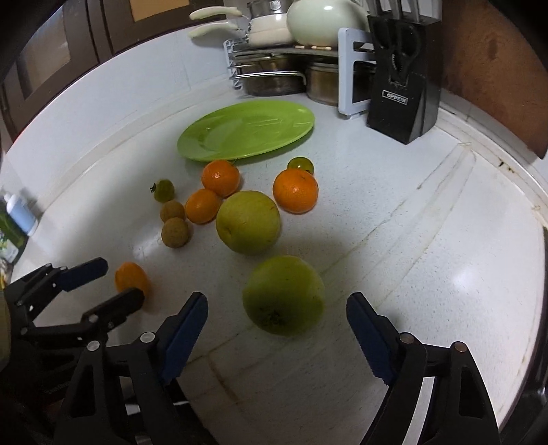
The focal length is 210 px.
If you stretched a string from the black knife block at pixel (404,89) straight to the point at (274,208), how long would it be?
A. 0.52 metres
B. 0.27 metres
B. 0.27 metres

what is distance between the green apple at pixel (284,295) and the point at (253,358)
A. 0.04 metres
B. 0.06 metres
B. 0.06 metres

Okay, how far behind the green apple at pixel (284,295) does the black knife block at pixel (404,89) sit?
A. 0.31 metres
B. 0.10 metres
C. 0.18 metres
B. 0.10 metres

